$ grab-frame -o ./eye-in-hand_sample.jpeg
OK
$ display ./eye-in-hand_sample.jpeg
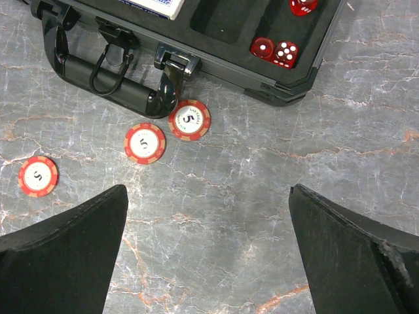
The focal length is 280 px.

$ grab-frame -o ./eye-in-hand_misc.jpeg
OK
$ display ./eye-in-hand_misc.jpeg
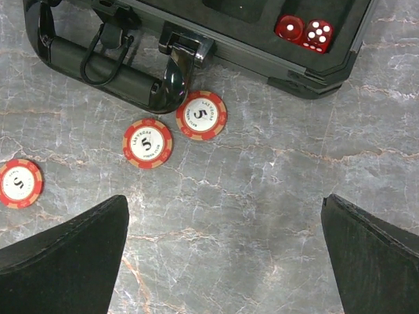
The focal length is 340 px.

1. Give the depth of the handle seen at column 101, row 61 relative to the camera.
about 25.8 centimeters
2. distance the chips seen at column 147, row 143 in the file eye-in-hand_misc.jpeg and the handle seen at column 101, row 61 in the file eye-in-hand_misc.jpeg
about 7.0 centimeters
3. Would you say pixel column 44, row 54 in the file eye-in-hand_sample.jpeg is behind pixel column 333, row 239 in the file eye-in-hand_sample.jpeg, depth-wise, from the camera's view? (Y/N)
Y
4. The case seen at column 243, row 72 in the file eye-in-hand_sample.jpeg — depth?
about 22.0 centimeters
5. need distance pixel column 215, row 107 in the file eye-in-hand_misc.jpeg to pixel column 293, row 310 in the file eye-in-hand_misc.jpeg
about 16.5 centimeters
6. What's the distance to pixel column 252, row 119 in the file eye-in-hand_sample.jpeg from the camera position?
about 26.8 centimeters
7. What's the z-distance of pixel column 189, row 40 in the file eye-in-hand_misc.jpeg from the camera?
about 22.7 centimeters
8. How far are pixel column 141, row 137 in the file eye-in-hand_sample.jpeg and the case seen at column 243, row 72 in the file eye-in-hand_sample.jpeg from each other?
about 11.4 centimeters
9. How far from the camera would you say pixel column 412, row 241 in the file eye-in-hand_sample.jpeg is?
about 7.6 centimeters
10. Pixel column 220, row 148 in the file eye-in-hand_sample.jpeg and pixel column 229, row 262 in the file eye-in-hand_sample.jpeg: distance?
about 10.5 centimeters
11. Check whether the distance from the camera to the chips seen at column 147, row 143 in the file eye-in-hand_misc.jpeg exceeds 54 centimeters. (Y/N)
N
